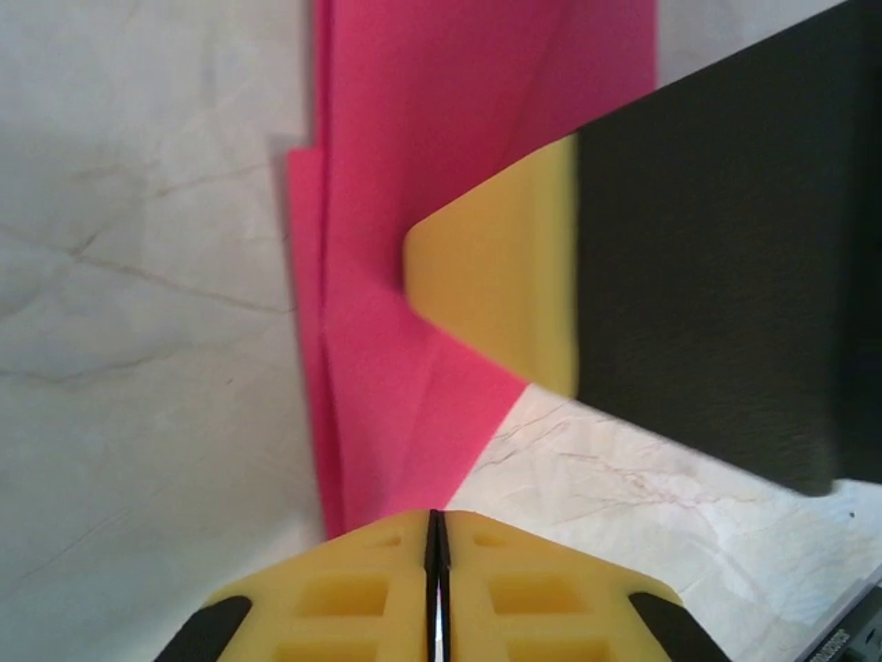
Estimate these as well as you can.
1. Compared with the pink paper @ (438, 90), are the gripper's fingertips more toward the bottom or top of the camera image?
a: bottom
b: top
a
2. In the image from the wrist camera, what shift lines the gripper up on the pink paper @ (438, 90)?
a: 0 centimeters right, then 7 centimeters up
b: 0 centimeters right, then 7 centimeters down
a
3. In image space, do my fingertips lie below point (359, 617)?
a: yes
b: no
b
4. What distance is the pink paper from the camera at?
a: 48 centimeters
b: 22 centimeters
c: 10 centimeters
c
